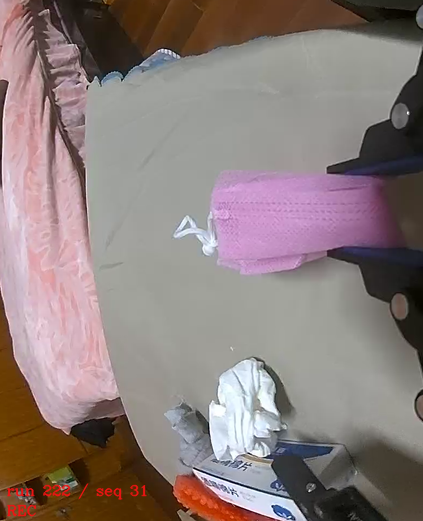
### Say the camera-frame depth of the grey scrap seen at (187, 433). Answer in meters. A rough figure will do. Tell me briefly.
0.27 m from the camera.

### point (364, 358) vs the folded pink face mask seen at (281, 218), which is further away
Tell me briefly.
Looks like point (364, 358).

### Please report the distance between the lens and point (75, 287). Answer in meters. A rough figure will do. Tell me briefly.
Roughly 0.58 m.

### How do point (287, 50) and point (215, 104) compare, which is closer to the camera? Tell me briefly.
point (287, 50)

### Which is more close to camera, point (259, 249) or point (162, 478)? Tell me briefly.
Point (259, 249), it seems.

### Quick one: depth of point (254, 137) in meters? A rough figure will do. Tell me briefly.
0.17 m, roughly.

